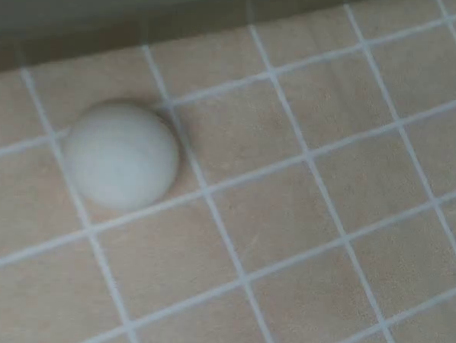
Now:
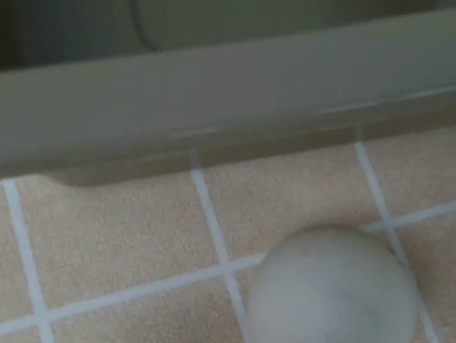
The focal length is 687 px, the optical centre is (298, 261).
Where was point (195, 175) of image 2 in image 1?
[23, 72]
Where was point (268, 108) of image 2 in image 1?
[40, 22]
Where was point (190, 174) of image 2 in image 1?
[19, 72]
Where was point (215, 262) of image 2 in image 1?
[42, 133]
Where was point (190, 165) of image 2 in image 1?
[18, 64]
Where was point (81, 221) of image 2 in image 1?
out of view
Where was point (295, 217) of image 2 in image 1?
[98, 100]
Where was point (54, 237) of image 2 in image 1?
out of view
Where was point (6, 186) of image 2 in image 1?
out of view
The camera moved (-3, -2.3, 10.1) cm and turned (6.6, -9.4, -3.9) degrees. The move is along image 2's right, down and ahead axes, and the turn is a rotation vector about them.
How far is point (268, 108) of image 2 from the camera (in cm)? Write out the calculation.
Match in image 1: (40, 22)
Lens distortion: small
With the camera's turn undone = (40, 22) rotated by (-6.6, 9.4, 3.9) degrees = (181, 104)
Disparity in x = 181 − 268 = -87 px
Pixels from centre = 181 − 298 = -117 px
Depth = (focal length × move right − pixels from centre × move ahead) / disparity = (687 × (-3) − (-117) × 10.1) / (-87) = (-2061 − (-1181.7)) / (-87) = -879.3 / (-87) = 10.1 cm
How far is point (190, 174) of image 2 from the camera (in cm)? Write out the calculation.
Match in image 1: (19, 72)
Lens distortion: small
With the camera's turn undone = (19, 72) rotated by (-6.6, 9.4, 3.9) degrees = (158, 149)
Disparity in x = 158 − 190 = -32 px
Pixels from centre = 158 − 298 = -140 px
Depth = (focal length × move right − pixels from centre × move ahead) / disparity = (687 × (-3) − (-140) × 10.1) / (-32) = (-2061 − (-1414)) / (-32) = -647 / (-32) = 20.2 cm
